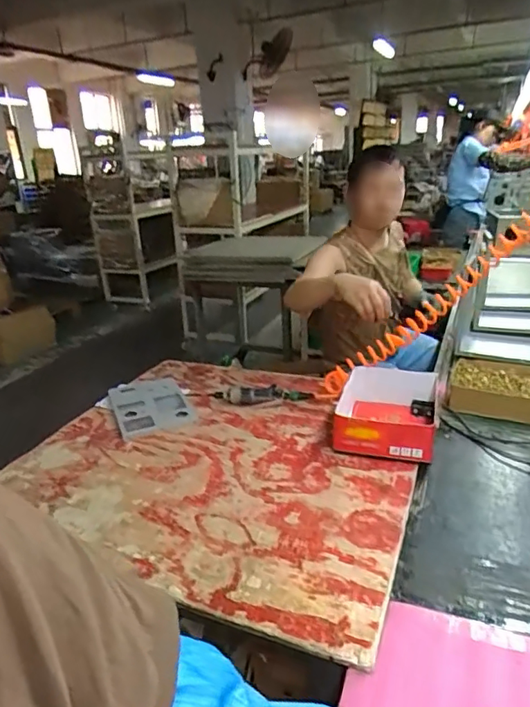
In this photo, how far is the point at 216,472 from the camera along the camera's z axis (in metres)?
1.034

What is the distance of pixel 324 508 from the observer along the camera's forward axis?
0.907 meters

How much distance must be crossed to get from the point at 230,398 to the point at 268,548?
0.545 metres

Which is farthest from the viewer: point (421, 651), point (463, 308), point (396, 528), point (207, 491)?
point (463, 308)

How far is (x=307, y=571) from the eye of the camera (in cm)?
76.5

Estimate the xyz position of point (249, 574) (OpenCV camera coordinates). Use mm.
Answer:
(-23, 332, 764)

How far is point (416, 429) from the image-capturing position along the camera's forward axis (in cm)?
100.3

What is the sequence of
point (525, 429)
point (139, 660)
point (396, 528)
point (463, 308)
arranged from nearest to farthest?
1. point (139, 660)
2. point (396, 528)
3. point (525, 429)
4. point (463, 308)

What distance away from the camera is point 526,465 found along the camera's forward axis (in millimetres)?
1021

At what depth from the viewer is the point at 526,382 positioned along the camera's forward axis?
1276 mm

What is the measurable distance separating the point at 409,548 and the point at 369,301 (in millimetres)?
596

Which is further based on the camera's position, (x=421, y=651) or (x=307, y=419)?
(x=307, y=419)

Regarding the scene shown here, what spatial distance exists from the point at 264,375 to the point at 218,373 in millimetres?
144

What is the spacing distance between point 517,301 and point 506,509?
1.600m

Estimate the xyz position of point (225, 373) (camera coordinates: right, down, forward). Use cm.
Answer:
(-11.6, 6.0, 150.3)

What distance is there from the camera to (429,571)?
30.31 inches

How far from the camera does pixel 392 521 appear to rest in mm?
854

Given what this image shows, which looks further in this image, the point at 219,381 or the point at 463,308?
the point at 463,308

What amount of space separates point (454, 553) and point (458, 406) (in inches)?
20.06

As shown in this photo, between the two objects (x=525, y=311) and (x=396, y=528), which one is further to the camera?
(x=525, y=311)

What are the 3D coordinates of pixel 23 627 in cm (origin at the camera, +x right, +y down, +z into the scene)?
(-10.3, 11.7, 21.6)

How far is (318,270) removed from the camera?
190.2 cm

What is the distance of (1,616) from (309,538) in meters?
0.684
